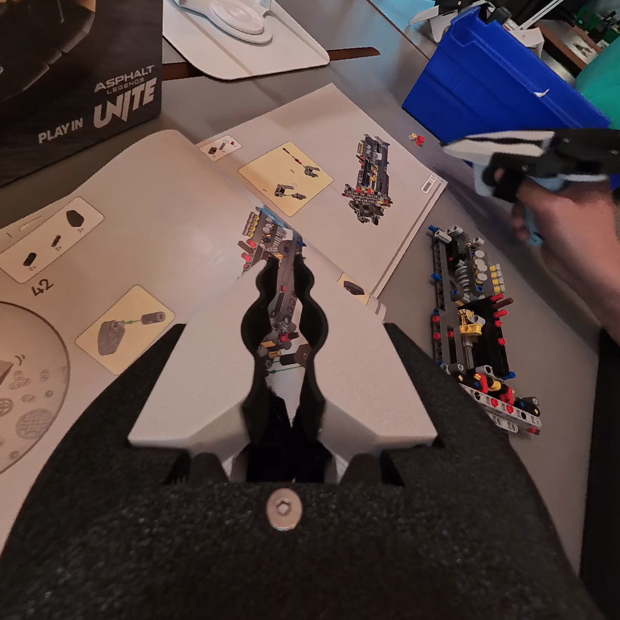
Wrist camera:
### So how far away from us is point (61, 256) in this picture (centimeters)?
15.5 cm

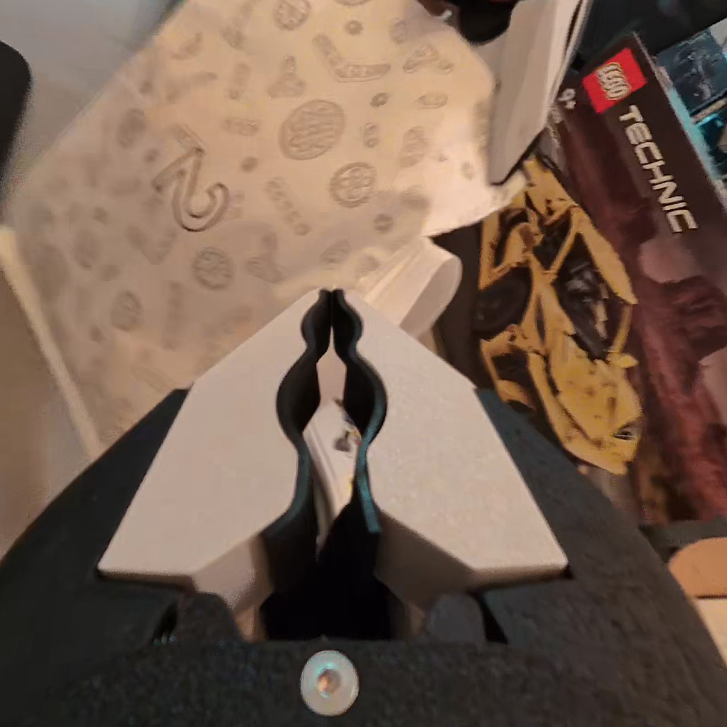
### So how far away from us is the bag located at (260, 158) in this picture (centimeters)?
18.6 cm

